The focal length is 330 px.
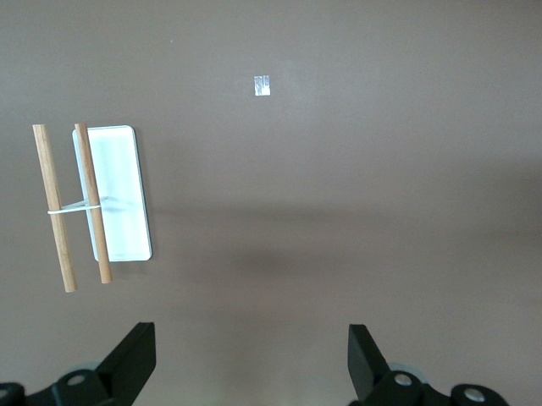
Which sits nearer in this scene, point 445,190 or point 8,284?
point 445,190

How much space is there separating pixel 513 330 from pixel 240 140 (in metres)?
0.593

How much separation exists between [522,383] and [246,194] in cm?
62.1

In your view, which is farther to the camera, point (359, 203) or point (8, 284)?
point (8, 284)

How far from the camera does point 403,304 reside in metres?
0.590

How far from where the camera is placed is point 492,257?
563mm

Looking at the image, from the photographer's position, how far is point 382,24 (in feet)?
1.633

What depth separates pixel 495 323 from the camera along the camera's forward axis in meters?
0.588

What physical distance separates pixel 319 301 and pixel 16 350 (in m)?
0.615

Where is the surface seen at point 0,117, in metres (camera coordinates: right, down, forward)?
(-0.470, -0.154, 0.560)

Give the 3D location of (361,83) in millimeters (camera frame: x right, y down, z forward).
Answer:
(138, -195, 517)

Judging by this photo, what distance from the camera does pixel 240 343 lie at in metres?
0.625

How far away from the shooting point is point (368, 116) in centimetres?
52.7

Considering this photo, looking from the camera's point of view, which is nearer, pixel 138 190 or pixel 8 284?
pixel 138 190

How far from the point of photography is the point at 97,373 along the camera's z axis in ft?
0.367

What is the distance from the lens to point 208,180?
56.3 cm

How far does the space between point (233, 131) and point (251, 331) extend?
0.370m
